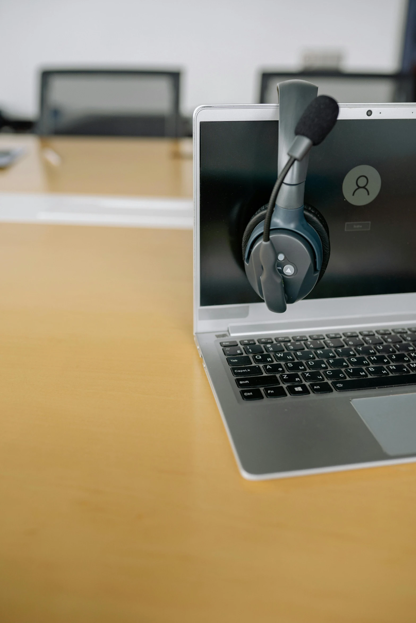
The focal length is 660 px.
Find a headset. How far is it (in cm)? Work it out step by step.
Pixel: (287, 214)
Endpoints: (277, 311), (305, 82)
Span in pixels = sqrt((305 - 277)^2 + (311 - 82)^2) = 231 px
Real span: about 19.8 cm
Distance = focal length * real span / span in pixels = 660 * 19.8 / 231 = 56.6 cm
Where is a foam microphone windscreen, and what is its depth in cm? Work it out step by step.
Pixel: (318, 119)
Endpoints: (306, 137), (332, 98)
Span in pixels = sqrt((332 - 306)^2 + (137 - 98)^2) = 47 px
Real span: about 3.7 cm
Distance = focal length * real span / span in pixels = 660 * 3.7 / 47 = 52.0 cm
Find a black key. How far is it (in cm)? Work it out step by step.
Pixel: (257, 381)
Endpoints: (236, 383), (278, 380)
Span in pixels = sqrt((278 - 236)^2 + (383 - 380)^2) = 42 px
Real span: about 3.6 cm
Distance = focal length * real span / span in pixels = 660 * 3.6 / 42 = 56.6 cm
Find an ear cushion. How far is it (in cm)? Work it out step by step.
Pixel: (309, 219)
Endpoints: (248, 223), (329, 237)
Span in pixels = sqrt((329 - 248)^2 + (237 - 223)^2) = 82 px
Real span: about 7.4 cm
Distance = focal length * real span / span in pixels = 660 * 7.4 / 82 = 59.6 cm
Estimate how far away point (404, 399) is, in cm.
55.1
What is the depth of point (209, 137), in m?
0.594
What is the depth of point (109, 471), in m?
0.495
